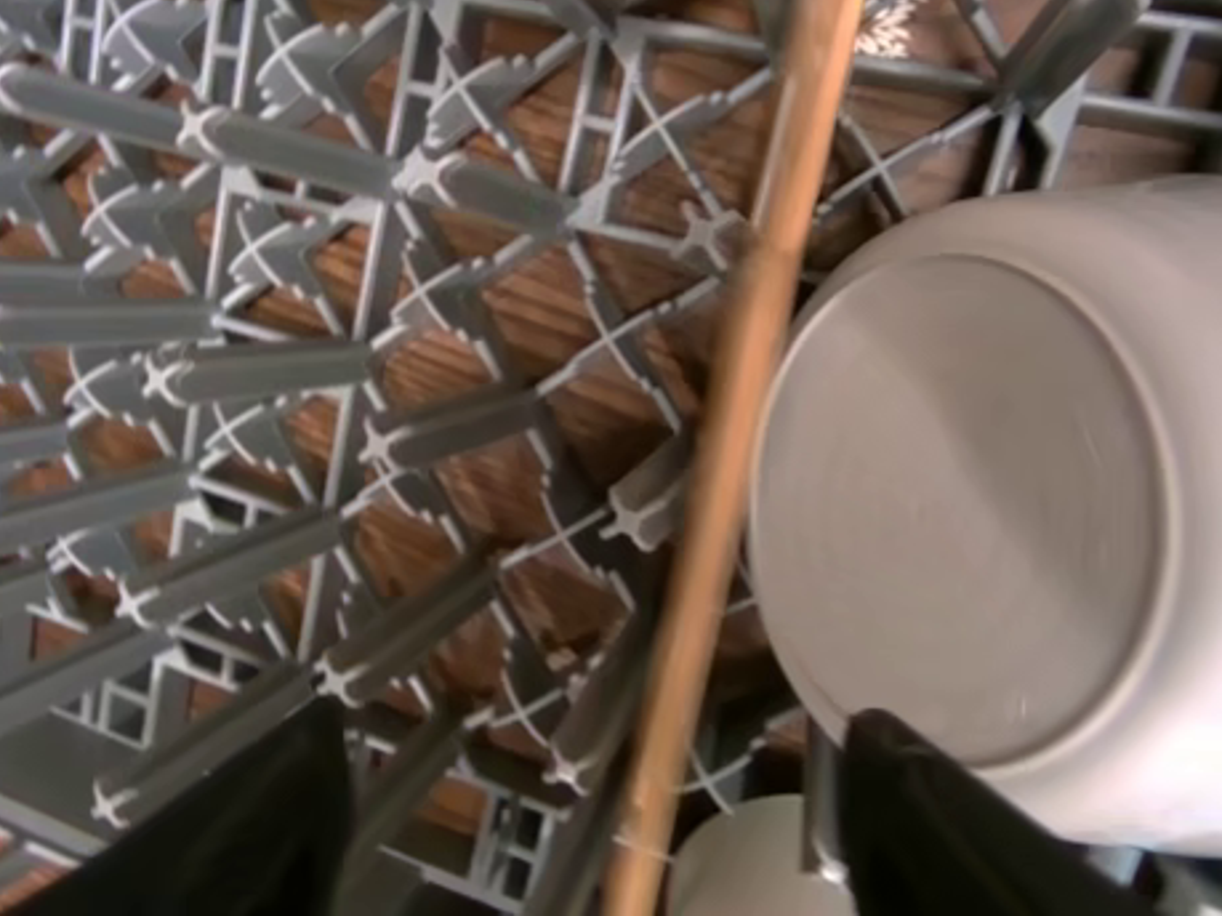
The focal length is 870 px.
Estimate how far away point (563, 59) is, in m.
0.23
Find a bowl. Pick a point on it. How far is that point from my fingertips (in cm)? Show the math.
Where the fingertips would meet: pixel (593, 745), depth ≈ 9.5 cm
Bowl: pixel (1052, 493), depth ≈ 11.5 cm
Forward = object depth - fingertip depth = 11.5 - 9.5 = 2.0 cm
Right of the fingertips ≈ 6.1 cm
Down from the fingertips ≈ -2.6 cm
Distance = √(forward² + right² + down²) = √(2.0² + 6.1² + (-2.6)²) = 6.9 cm
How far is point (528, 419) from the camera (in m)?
0.24
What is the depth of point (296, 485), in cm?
26.4
